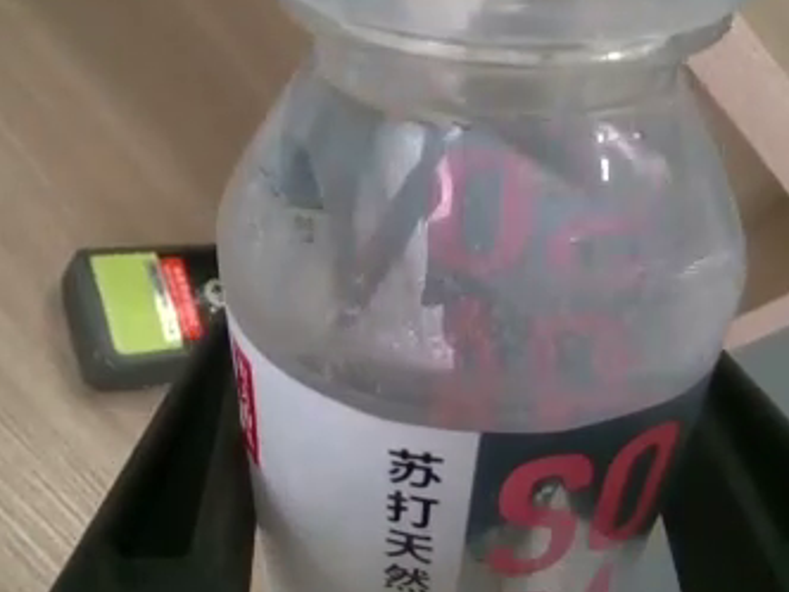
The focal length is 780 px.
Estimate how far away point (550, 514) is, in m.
0.085
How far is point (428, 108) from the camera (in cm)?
7.1
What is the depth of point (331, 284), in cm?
7.8
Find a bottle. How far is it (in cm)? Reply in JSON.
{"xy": [483, 243], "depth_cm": 7.2}
